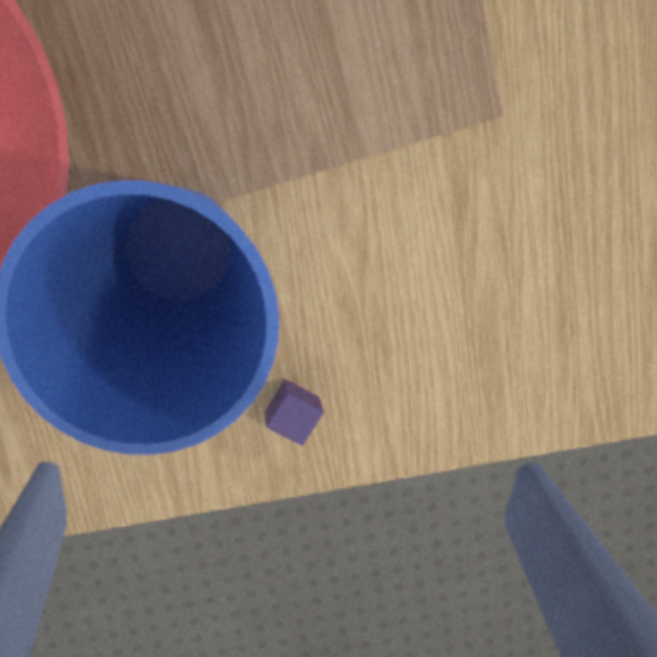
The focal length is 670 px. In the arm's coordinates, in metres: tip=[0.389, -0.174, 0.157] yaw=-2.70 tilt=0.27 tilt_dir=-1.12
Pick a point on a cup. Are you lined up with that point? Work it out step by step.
Cup: at (136, 317)
Where the gripper would land: (270, 354)
Offset right in the image ≈ -0.044 m
Offset up in the image ≈ -0.013 m, ignoring height (the point only appears above the landing spot because of the viewpoint)
Image right, in the arm's axes = (cos(yaw), sin(yaw)) = (cos(-2.70), sin(-2.70)) = (-0.904, -0.427)
Image up, in the arm's axes = (-sin(yaw), cos(yaw)) = (0.427, -0.904)
Move = offset right × image right + offset up × image up = -0.044 × (-0.904, -0.427) + (-0.013) × (0.427, -0.904) = (0.034, 0.031) m
New position = tip + move = (0.389, -0.174) + (0.034, 0.031) = (0.423, -0.143) m
Distance to move = √(0.034² + 0.031²) = 0.046 m
Lined up (within 0.02 m)? 0.046 ≥ 0.02, so no
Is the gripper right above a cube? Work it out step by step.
Cube: at (293, 411)
Where the gripper would land: (270, 354)
Offset right in the image ≈ 0.015 m
Offset up in the image ≈ -0.057 m
Image right, in the arm's axes = (cos(yaw), sin(yaw)) = (cos(-2.70), sin(-2.70)) = (-0.904, -0.427)
Image up, in the arm's axes = (-sin(yaw), cos(yaw)) = (0.427, -0.904)
Move = offset right × image right + offset up × image up = 0.015 × (-0.904, -0.427) + (-0.057) × (0.427, -0.904) = (-0.038, 0.045) m
New position = tip + move = (0.389, -0.174) + (-0.038, 0.045) = (0.351, -0.129) m
Distance to move = √((-0.038)² + 0.045²) = 0.059 m
Lined up (within 0.02 m)? 0.059 ≥ 0.02, so no
